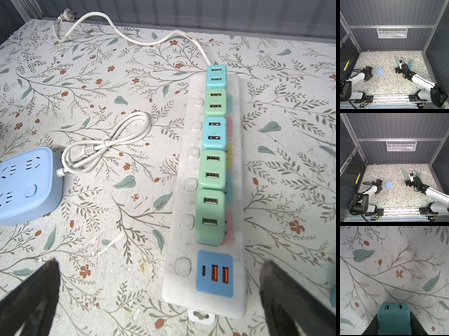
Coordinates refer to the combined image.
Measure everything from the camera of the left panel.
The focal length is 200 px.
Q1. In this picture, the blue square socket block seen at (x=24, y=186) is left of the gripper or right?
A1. Left

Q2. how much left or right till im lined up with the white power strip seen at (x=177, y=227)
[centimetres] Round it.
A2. 2 centimetres to the right

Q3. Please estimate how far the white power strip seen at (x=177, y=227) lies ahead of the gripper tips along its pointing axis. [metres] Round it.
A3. 0.10 metres

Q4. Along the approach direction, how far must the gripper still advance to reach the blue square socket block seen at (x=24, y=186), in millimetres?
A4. 178 millimetres

